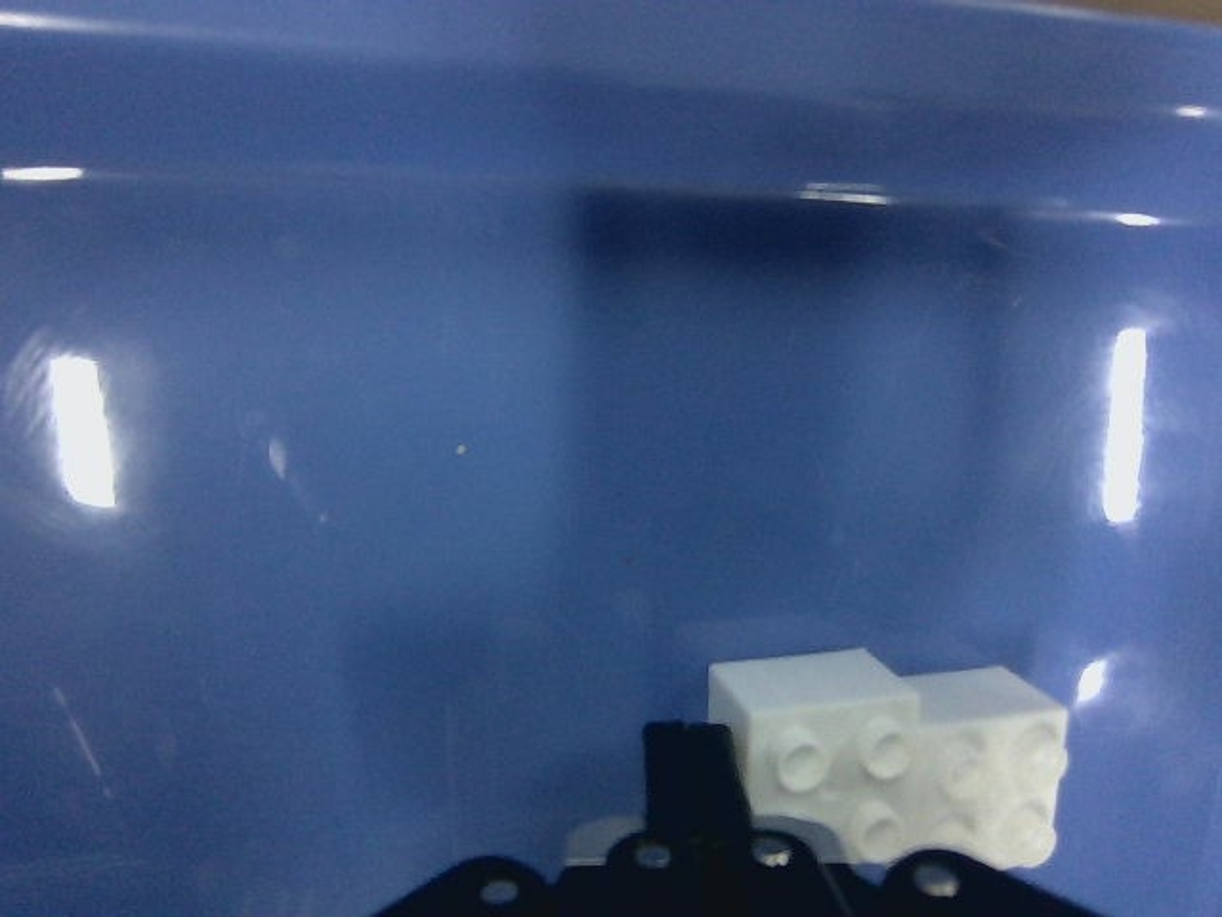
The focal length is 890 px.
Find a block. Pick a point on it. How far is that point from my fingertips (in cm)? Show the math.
Where the fingertips would meet: pixel (684, 779), depth ≈ 16.0 cm
Block: pixel (948, 759), depth ≈ 15.4 cm
Ahead = object depth - fingertip depth = 15.4 - 16.0 = -0.6 cm
Right of the fingertips ≈ 4.5 cm
Down from the fingertips ≈ -0.6 cm
Total distance = sqrt(ahead^2 + right^2 + down^2) = sqrt((-0.6)^2 + 4.5^2 + (-0.6)^2) = 4.6 cm
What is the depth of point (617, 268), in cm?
14.3
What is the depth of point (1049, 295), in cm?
16.4
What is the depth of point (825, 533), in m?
0.163
